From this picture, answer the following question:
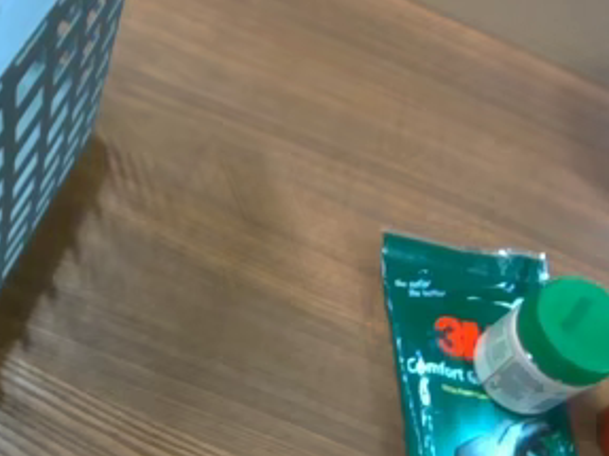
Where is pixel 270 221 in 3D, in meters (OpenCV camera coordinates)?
(-0.027, -0.004, 0.524)

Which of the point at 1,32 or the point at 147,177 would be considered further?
the point at 147,177

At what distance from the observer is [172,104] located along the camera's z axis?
1.824 ft

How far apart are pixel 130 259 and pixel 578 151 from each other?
1.432ft

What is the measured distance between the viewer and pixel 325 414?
0.454 m

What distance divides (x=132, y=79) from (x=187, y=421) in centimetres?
28.6

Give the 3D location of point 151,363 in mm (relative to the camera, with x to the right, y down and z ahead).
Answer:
(-99, 88, 434)

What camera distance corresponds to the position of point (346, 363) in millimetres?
479

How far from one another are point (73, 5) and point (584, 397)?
44.7 centimetres

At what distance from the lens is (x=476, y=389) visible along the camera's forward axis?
484mm

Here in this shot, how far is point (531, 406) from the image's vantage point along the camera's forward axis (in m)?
0.471

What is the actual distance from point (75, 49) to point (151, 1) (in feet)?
1.096

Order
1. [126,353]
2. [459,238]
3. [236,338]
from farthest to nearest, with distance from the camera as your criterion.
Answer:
[459,238] > [236,338] > [126,353]

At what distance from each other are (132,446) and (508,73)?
51.4 cm

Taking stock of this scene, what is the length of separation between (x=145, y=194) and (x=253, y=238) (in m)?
0.086

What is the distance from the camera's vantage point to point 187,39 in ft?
1.972

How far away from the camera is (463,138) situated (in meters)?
0.638

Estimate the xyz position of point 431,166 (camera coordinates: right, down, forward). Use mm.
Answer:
(106, -52, 607)

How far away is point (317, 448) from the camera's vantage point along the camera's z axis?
44.0 centimetres

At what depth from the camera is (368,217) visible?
1.824 ft

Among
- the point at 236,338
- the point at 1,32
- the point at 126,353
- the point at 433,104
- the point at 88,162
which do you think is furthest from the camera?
the point at 433,104

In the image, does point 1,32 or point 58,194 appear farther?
point 58,194

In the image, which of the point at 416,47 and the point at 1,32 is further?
the point at 416,47
